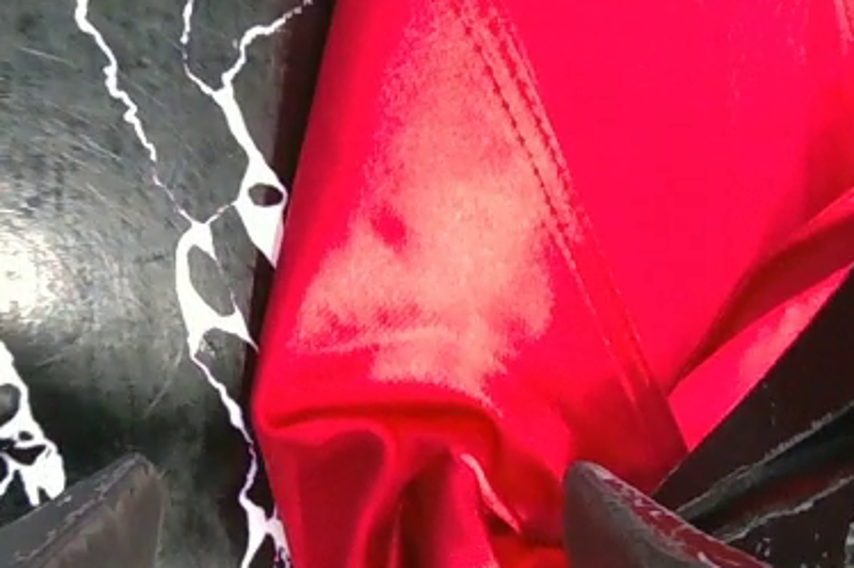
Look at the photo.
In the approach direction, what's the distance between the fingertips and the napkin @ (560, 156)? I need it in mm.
88
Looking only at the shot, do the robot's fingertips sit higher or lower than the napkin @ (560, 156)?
lower
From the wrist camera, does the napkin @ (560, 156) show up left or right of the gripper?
right
